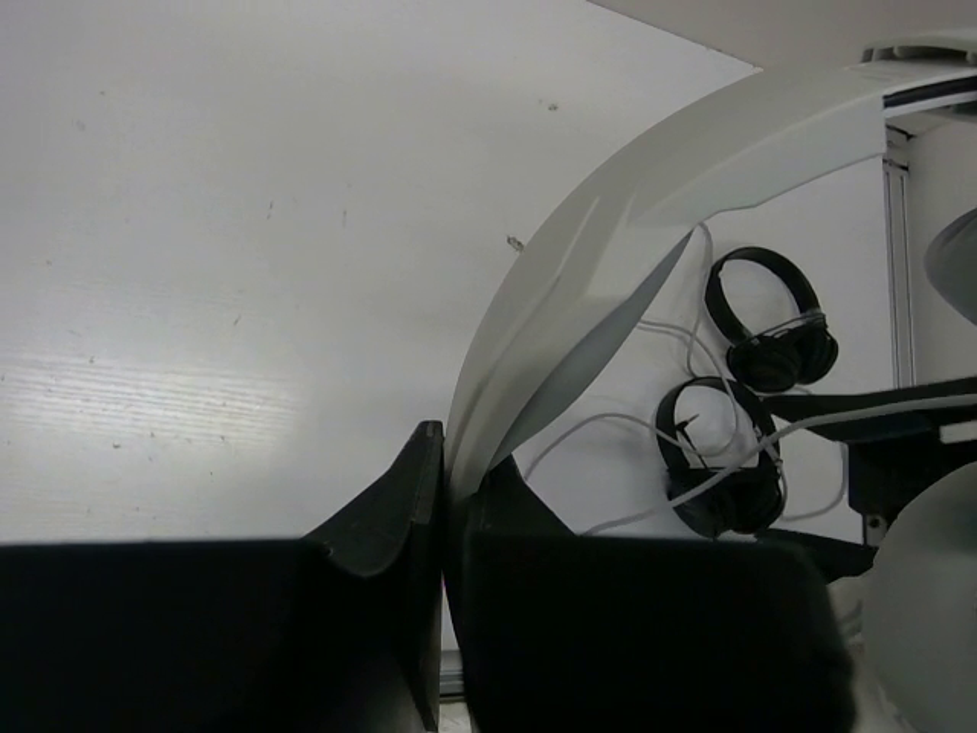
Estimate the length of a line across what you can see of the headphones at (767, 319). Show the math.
Physical size ≈ 16.9 cm
Opposite edges: (736, 249), (795, 383)
Size in the image = √((795 − 736)² + (383 − 249)²) = 146 px
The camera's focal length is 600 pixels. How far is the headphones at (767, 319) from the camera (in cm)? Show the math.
Depth = focal length × physical size / size in the image = 600 × 16.9 / 146 = 69.5 cm
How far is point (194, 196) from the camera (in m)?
0.500
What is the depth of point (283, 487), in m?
0.498
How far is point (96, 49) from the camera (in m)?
0.486
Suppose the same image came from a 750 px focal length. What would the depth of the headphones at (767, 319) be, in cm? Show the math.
Depth = focal length × physical size / size in the image = 750 × 16.9 / 146 = 86.8 cm
